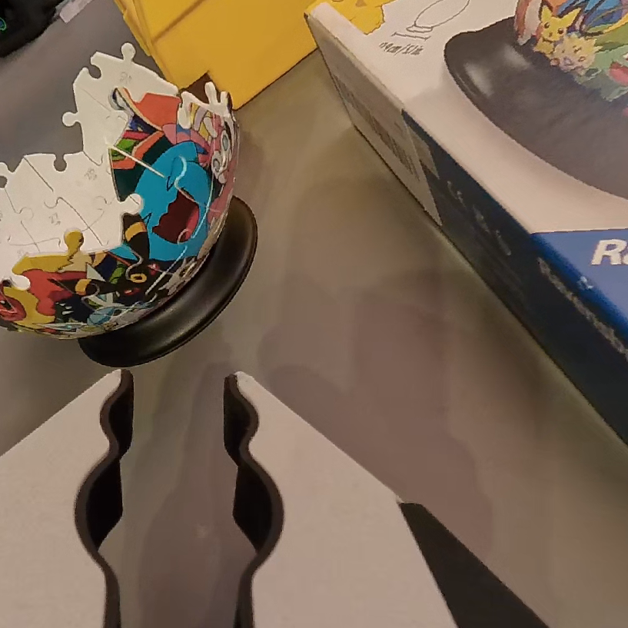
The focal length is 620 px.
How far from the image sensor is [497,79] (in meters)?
0.17

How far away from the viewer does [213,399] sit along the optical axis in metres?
0.21

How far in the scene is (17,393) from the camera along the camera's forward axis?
25.8cm

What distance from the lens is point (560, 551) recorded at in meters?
0.14

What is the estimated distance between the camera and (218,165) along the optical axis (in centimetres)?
20.0

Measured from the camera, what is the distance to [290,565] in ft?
0.26
